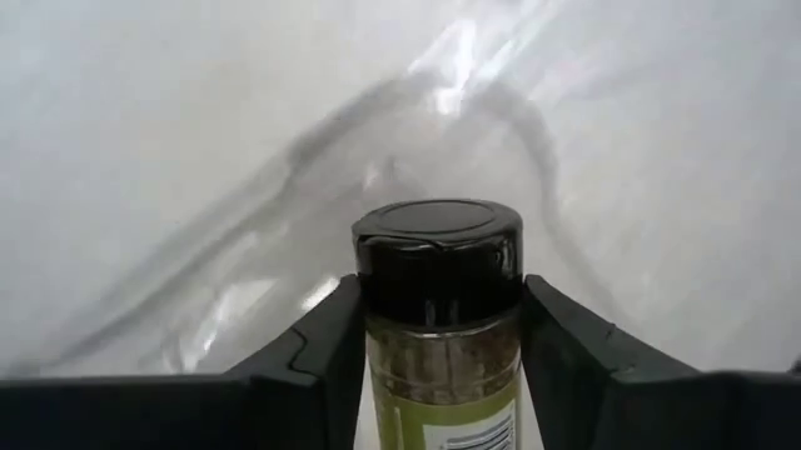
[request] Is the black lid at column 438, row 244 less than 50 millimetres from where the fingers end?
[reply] yes
